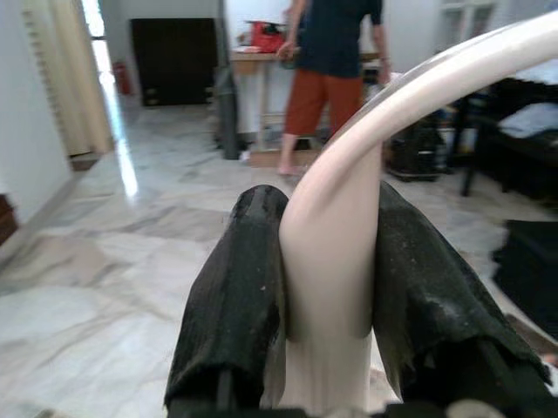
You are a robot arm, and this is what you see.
Depth estimate for point (x=284, y=258), please.

6.9cm

Say which is more distant from the camera: point (x=51, y=379) or point (x=497, y=378).

point (x=51, y=379)

Tell me how far into the scene point (x=127, y=353) sits, measured from the camera.

96.7cm

In terms of distance from the camera, does point (x=101, y=379) exceed point (x=354, y=400)?

yes

